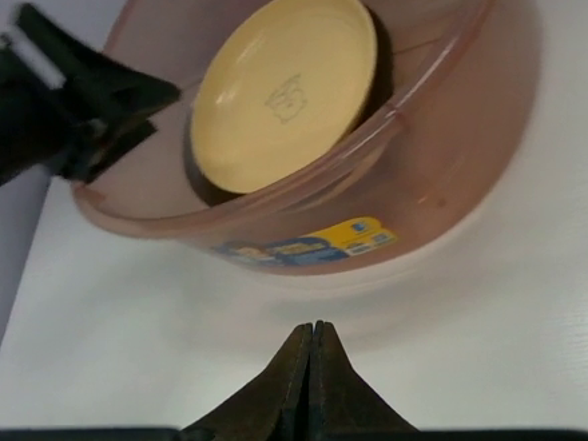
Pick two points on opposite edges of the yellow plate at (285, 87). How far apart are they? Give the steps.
True size: about 20.4 cm
Edge pixels: (198, 163), (370, 13)
Size in the image = sqrt((370 - 198)^2 + (163 - 13)^2) = 228 px
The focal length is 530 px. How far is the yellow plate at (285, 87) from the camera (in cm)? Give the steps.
Depth = focal length * true size / size in the image = 530 * 20.4 / 228 = 47.4 cm
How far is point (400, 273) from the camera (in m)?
0.411
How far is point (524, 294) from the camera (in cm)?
35.0
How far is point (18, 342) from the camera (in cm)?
71.9
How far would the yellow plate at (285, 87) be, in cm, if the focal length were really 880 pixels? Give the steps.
Depth = focal length * true size / size in the image = 880 * 20.4 / 228 = 78.7 cm
